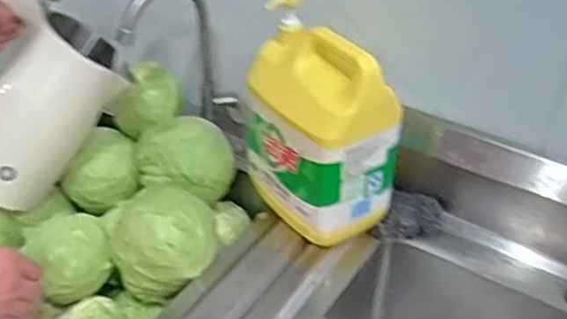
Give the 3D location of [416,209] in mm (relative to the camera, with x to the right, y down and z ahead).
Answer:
(192, 73, 992)

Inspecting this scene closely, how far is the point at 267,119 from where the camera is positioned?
89.3 centimetres

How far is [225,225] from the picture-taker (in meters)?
1.090

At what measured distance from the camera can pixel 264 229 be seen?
0.981 meters

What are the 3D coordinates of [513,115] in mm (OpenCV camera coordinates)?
(412, -78, 1237)

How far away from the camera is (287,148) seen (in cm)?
88.0

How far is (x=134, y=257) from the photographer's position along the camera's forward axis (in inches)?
34.78

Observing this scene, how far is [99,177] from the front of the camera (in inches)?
40.10

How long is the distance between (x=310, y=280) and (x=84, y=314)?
30.0 cm

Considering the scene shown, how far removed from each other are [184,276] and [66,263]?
0.507ft

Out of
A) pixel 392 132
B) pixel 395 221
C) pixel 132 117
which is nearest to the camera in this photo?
pixel 392 132

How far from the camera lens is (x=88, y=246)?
90.2 cm

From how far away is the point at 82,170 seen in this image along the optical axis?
39.95 inches

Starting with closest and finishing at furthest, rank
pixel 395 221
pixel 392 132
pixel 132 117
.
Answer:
pixel 392 132 → pixel 395 221 → pixel 132 117

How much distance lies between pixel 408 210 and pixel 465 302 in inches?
6.06

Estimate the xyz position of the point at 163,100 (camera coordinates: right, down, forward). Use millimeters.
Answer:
(-196, -96, 1103)

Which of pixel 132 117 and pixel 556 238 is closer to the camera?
pixel 556 238

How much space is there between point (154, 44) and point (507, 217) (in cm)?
64.6

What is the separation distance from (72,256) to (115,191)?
17.2 cm

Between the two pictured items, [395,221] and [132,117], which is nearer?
[395,221]

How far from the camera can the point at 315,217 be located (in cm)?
90.1

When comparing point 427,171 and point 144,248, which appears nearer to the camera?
point 144,248

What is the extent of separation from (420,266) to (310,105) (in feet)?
1.009
